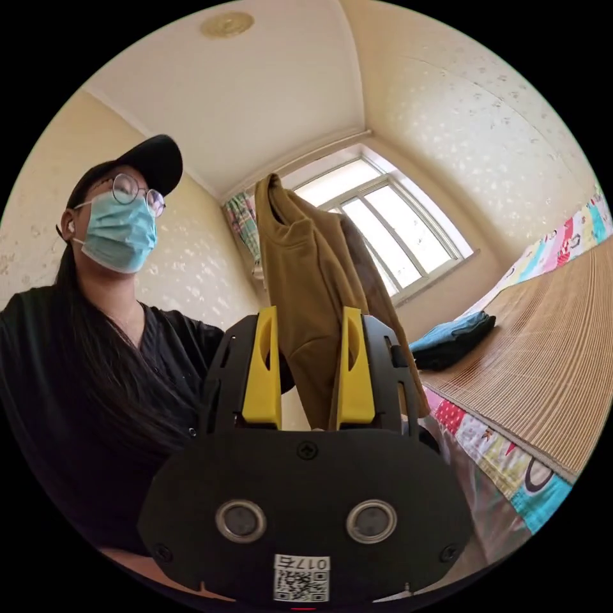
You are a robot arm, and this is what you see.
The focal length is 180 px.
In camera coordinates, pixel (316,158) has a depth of 182.5 centimeters.
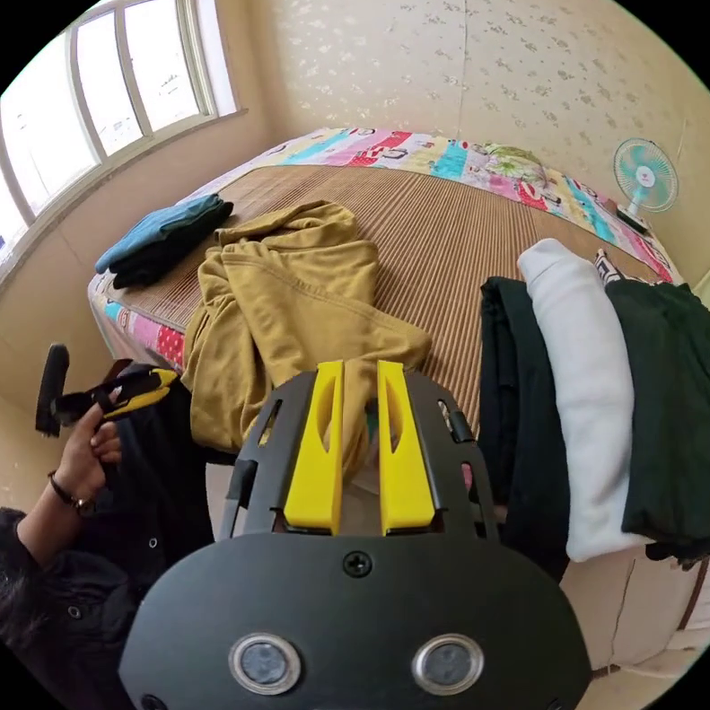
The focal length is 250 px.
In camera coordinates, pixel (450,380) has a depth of 30.2 centimeters.
